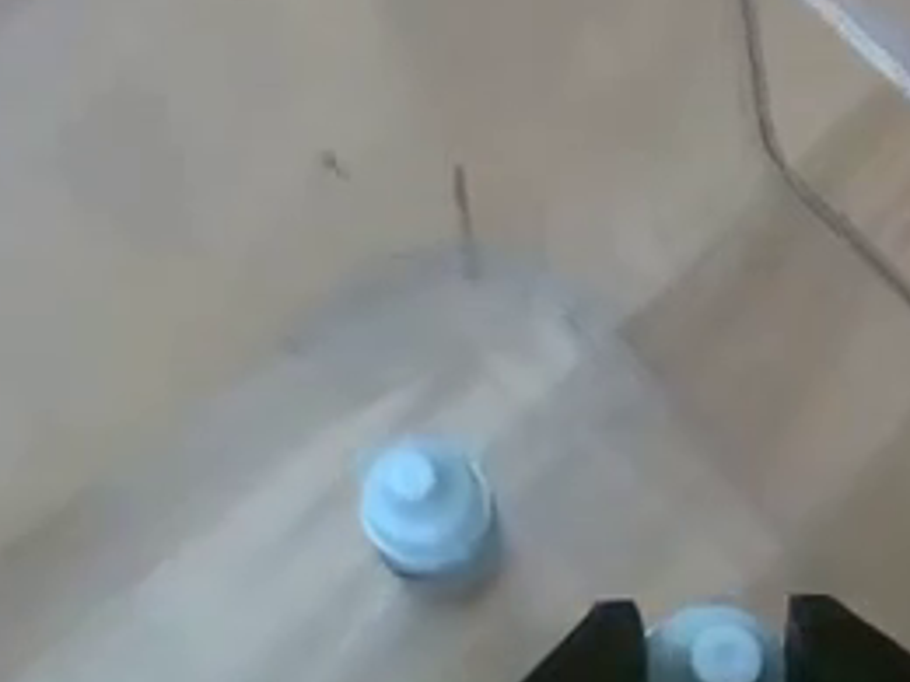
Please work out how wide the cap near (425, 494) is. About 0.7in across.
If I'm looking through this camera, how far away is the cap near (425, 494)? Approximately 5.8in.
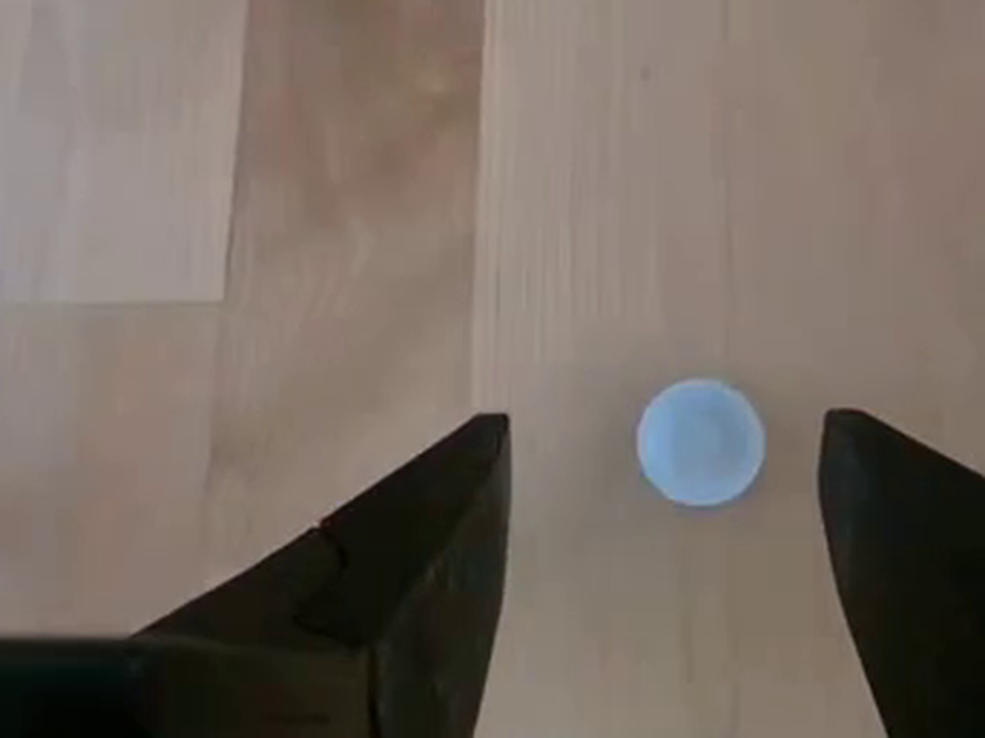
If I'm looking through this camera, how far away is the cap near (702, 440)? Approximately 4.9in.
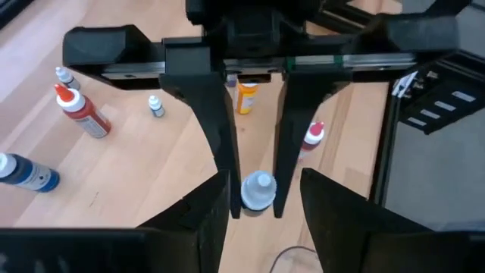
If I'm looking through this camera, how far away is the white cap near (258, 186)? Approximately 4.5in.
